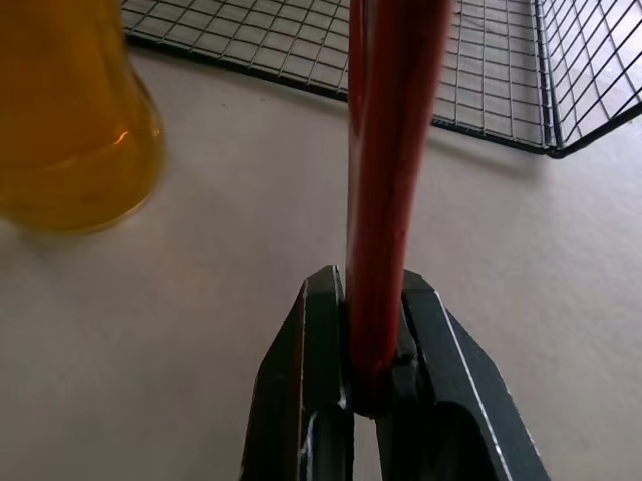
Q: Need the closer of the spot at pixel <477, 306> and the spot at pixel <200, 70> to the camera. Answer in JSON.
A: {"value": "spot at pixel <477, 306>"}
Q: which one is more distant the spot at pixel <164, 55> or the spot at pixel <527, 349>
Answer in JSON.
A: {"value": "spot at pixel <164, 55>"}
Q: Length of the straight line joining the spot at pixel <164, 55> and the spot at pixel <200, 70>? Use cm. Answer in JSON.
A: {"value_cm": 1.8}
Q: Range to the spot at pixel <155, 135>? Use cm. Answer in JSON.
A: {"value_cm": 14.3}
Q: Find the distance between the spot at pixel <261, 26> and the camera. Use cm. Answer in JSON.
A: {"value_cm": 19.1}
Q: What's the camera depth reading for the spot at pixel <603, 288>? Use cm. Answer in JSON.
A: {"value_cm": 14.8}
